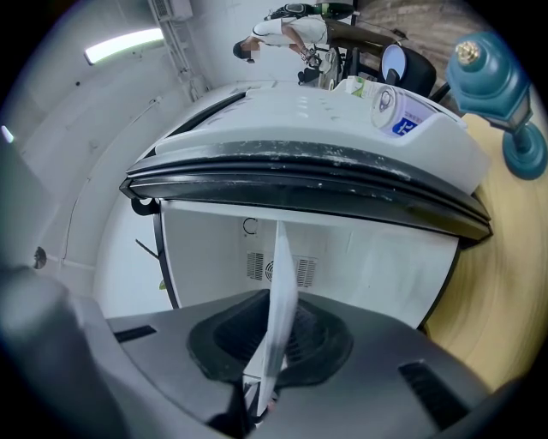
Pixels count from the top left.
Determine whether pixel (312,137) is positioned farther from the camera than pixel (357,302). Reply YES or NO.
NO.
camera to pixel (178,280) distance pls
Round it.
Approx. 17 centimeters.
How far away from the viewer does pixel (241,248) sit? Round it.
Approx. 37 centimeters.
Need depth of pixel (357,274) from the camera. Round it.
Approx. 30 centimeters.
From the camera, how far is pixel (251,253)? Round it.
Approx. 36 centimeters.
